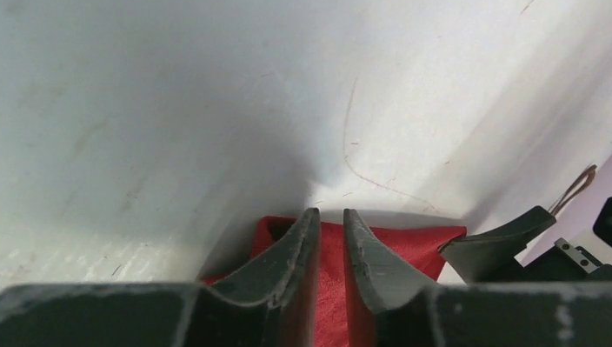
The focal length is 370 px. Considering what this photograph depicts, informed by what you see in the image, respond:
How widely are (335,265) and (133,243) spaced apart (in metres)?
0.102

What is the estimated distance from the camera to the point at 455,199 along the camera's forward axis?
266 mm

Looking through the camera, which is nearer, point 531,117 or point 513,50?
point 513,50

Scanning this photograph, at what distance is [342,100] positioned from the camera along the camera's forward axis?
5.04 inches

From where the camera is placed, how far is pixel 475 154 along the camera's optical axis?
24.0cm

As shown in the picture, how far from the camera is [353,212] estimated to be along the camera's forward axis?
13.5 cm

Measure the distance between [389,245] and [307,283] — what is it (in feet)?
0.408

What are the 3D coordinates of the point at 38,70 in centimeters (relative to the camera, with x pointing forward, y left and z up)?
(7.2, 4.9, 1.9)

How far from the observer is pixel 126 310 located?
0.111ft

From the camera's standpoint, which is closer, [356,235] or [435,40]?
[356,235]

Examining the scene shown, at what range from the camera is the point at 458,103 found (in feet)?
0.601

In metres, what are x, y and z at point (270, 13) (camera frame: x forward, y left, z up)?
(0.093, 0.009, 0.040)

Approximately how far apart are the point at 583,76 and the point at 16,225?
1.218 feet

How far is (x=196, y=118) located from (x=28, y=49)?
36 millimetres

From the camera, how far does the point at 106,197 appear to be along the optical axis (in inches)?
3.75

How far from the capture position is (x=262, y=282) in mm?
77

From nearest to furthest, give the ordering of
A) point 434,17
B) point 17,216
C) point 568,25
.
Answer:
point 17,216, point 434,17, point 568,25

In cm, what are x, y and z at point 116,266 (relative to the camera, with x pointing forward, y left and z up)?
(11.0, 5.4, -2.6)

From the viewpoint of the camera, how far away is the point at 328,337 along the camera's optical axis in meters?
0.238

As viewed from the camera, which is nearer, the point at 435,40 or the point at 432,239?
the point at 435,40

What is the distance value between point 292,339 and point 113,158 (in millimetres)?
58

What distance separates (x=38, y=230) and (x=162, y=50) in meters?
0.050

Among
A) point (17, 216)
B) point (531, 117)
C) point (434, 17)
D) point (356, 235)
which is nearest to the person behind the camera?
point (17, 216)
